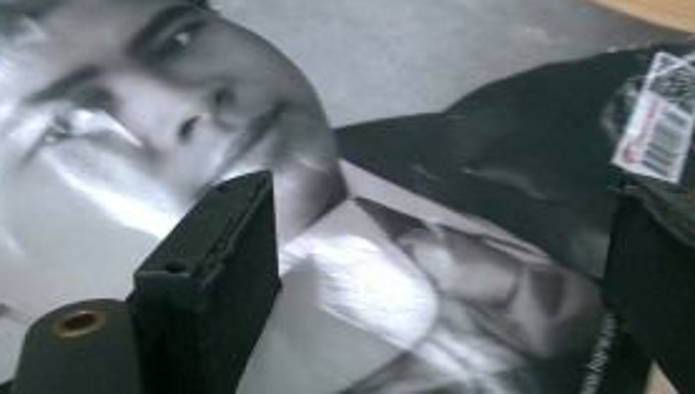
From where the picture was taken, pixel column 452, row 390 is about 4 inches away.
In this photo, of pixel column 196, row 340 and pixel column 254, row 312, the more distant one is pixel column 254, row 312.
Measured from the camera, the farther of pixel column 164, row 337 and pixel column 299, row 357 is pixel column 299, row 357.
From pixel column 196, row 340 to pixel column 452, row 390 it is 2 inches.
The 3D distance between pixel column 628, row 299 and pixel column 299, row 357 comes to 2 inches.
